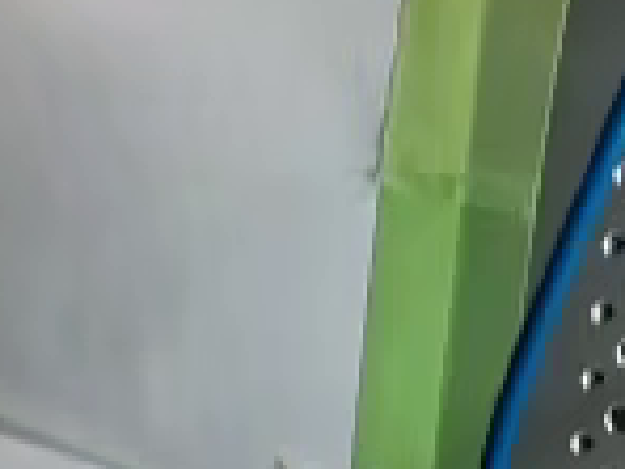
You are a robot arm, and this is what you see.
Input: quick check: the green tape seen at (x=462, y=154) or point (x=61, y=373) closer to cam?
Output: The green tape seen at (x=462, y=154).
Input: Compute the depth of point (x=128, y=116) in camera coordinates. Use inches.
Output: Around 17.1 in.
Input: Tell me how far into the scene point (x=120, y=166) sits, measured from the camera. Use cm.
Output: Around 43.8 cm.
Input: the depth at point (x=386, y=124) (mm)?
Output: Around 390 mm.
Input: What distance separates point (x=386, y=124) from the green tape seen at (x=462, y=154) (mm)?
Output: Around 26 mm.
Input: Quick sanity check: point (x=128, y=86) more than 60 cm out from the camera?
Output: No.
